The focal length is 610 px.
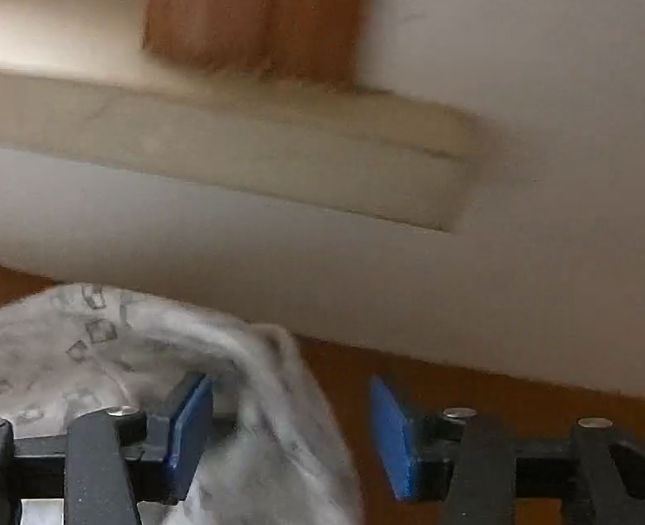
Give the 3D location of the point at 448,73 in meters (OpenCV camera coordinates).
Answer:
(0.047, -0.069, 0.218)

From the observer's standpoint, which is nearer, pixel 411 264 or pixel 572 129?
pixel 572 129

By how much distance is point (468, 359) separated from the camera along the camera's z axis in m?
0.288

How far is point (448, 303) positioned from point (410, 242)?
1.40 inches

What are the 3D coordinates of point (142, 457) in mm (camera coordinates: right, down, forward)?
(-27, 30, 89)

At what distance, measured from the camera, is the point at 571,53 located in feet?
0.682

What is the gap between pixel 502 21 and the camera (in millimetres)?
205

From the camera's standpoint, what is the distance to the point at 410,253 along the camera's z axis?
0.264 meters

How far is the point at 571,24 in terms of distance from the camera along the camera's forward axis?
0.202m

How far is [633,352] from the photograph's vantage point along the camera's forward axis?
10.94 inches

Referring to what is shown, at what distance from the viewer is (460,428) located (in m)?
0.099

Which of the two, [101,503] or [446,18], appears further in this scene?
[446,18]

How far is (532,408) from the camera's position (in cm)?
26.4

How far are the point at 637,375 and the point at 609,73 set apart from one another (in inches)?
6.16

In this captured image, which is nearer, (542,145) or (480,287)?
(542,145)

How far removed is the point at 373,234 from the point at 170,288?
0.099 meters

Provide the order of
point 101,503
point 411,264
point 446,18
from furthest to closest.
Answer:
point 411,264
point 446,18
point 101,503

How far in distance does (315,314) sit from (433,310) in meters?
0.054

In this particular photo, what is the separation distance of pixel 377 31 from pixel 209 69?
0.064 meters

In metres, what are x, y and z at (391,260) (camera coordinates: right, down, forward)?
(0.029, -0.001, 0.266)

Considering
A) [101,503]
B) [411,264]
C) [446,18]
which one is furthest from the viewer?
[411,264]

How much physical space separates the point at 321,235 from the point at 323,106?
63 mm

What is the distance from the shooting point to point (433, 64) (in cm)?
21.7
